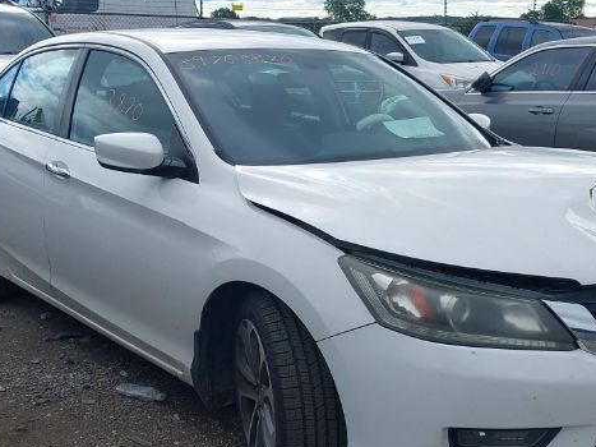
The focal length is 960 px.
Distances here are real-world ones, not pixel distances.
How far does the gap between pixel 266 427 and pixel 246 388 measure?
8.4 inches

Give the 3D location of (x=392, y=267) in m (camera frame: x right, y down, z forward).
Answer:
(0.29, 0.14, 2.92)

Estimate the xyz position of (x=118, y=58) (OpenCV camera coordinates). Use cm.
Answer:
(-81, -75, 447)

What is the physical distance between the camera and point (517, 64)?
844cm

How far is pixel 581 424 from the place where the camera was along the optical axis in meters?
2.78

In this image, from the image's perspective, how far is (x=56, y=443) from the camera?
3.97 m

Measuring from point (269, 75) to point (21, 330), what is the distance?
2.16m

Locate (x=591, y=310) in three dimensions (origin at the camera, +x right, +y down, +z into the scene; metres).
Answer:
(0.89, 0.27, 2.84)

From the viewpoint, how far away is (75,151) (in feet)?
14.7

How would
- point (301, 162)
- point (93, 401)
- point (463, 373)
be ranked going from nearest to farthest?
point (463, 373) < point (301, 162) < point (93, 401)

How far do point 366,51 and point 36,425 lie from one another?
243 centimetres

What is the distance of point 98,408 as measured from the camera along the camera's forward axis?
4.31m

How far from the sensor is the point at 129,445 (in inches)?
155

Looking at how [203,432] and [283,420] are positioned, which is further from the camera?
[203,432]

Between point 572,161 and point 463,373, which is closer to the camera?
point 463,373

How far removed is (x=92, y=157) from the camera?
434 centimetres

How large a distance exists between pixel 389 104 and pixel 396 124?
0.21 meters

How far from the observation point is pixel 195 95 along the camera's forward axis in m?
3.97

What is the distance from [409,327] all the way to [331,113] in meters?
1.55

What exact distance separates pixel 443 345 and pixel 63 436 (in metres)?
1.95

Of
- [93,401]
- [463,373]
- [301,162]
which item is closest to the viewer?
[463,373]

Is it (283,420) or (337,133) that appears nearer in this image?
(283,420)

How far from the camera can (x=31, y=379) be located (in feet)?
15.3
